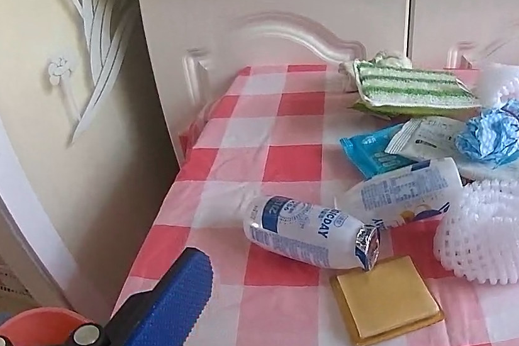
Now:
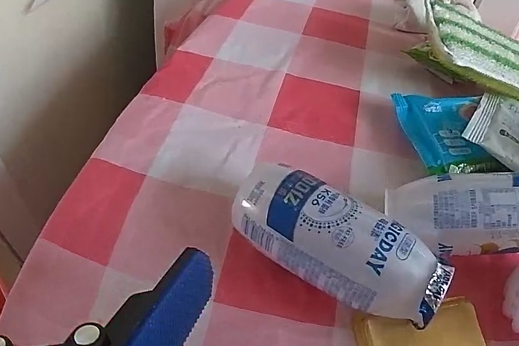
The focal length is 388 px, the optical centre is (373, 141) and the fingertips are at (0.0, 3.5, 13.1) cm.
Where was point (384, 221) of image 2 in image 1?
[327, 209]
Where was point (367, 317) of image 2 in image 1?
[335, 273]
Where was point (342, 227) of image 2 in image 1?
[302, 217]
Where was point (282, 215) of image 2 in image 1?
[269, 220]
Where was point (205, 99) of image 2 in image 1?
[218, 175]
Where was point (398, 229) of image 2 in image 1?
[336, 212]
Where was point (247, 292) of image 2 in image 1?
[263, 276]
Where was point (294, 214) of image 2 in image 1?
[275, 217]
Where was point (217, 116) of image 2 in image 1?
[228, 183]
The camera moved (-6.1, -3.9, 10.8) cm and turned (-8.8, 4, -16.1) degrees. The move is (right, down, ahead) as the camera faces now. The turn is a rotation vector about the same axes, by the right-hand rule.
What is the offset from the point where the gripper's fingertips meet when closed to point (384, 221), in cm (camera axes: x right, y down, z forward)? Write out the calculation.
Match in image 1: (327, 209)
Lens distortion: small
Corrected for the turn = (327, 209) rotated by (8.8, -4, 16.1) degrees = (291, 131)
Disparity in x = 291 - 384 = -93 px
Pixels from centre = 291 - 373 = -82 px
Depth = (focal length * move right - pixels from centre * move ahead) / disparity = (388 * (-6.1) - (-82) * 10.8) / (-93) = (-2366.8 - (-885.6)) / (-93) = -1481.2 / (-93) = 15.9 cm
Right of the camera = (x - centre x) * depth / focal length = (384 - 373) * 15.9 / 388 = 0.5 cm
Down from the camera = (y - centre y) * depth / focal length = (221 - 141) * 15.9 / 388 = 3.3 cm
From the fingertips = (right, down, depth) - fingertips = (0.5, 3.3, 15.9) - (0.0, 3.5, 13.1) = (0.5, -0.2, 2.8) cm
If I closed now, would that point be between the fingertips? no
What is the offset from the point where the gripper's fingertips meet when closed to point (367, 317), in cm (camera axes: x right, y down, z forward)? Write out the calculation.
Match in image 1: (335, 273)
Lens distortion: significant, but it mostly cancels in the depth
Corrected for the turn = (335, 273) rotated by (8.8, -4, 16.1) degrees = (283, 192)
Disparity in y = 192 - 317 = -125 px
Pixels from centre = 192 - 141 = 51 px
Depth = (focal length * move down - pixels from centre * move ahead) / disparity = (388 * (-3.9) - 51 * 10.8) / (-125) = (-1513.2 - 550.8) / (-125) = -2064 / (-125) = 16.5 cm
Right of the camera: about -0.3 cm
Down from the camera: about 8.1 cm
From the fingertips = (right, down, depth) - fingertips = (-0.3, 8.1, 16.5) - (0.0, 3.5, 13.1) = (-0.3, 4.6, 3.4) cm
If I closed now, would that point be between the fingertips? no
